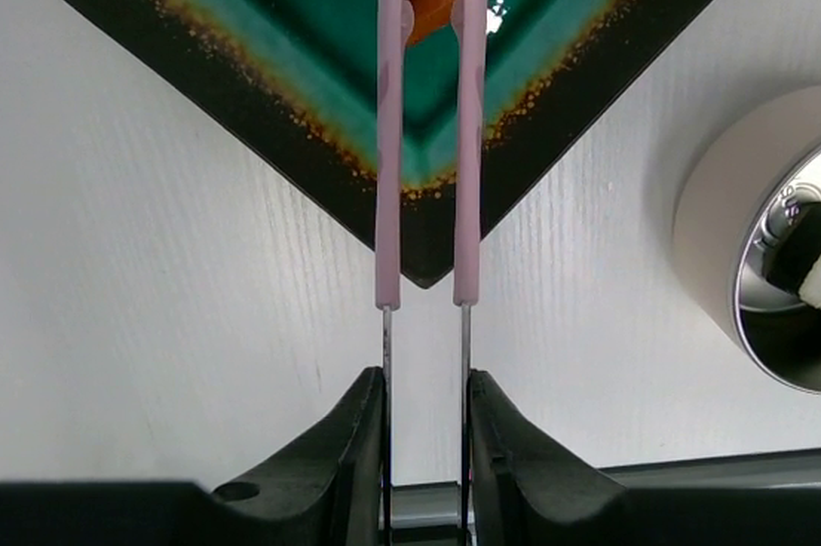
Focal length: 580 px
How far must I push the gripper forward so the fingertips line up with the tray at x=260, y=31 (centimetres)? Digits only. 13.0
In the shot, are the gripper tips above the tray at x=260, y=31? no
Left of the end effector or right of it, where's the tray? left
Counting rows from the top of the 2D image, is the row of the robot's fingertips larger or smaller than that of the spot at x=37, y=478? smaller
